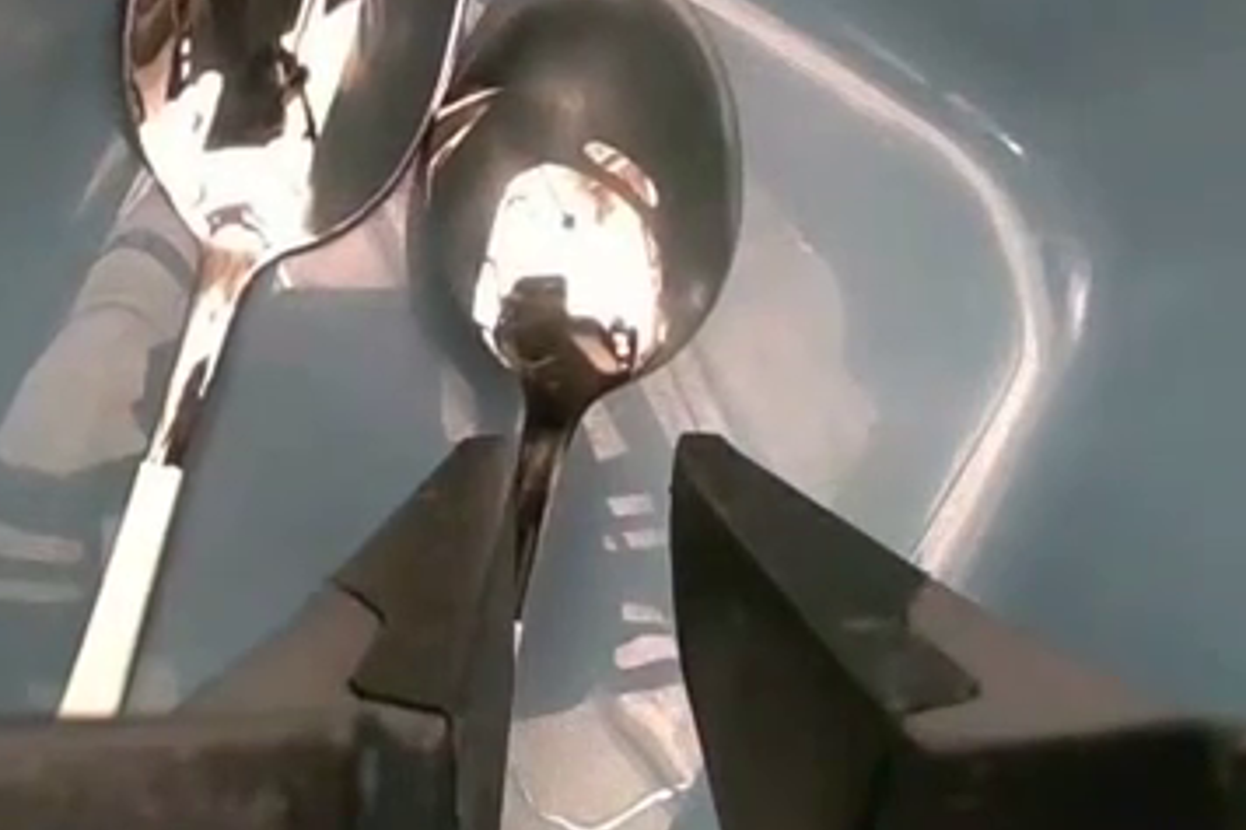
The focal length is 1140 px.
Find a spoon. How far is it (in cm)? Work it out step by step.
Pixel: (582, 173)
Endpoints: (428, 276), (722, 276)
Apparent span = 722 - 428 = 294 px
Actual span ≈ 3.3 cm
Distance = focal length * actual span / apparent span = 1140 * 3.3 / 294 = 12.8 cm
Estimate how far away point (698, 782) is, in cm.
13.6
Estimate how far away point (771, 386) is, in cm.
13.8
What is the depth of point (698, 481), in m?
0.095
